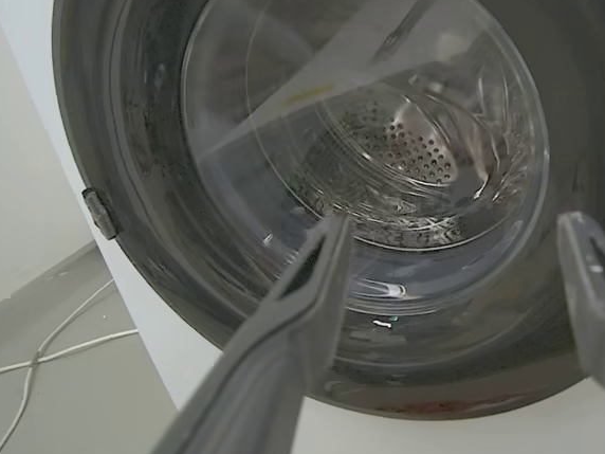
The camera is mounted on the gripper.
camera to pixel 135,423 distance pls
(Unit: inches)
38.4 inches.

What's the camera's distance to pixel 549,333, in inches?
15.1 inches.

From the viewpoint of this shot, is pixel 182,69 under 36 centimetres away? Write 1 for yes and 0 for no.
0

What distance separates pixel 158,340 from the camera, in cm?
65.9 centimetres.

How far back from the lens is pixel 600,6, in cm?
25.8 centimetres.

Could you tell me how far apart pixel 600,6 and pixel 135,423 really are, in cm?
94.9 centimetres.

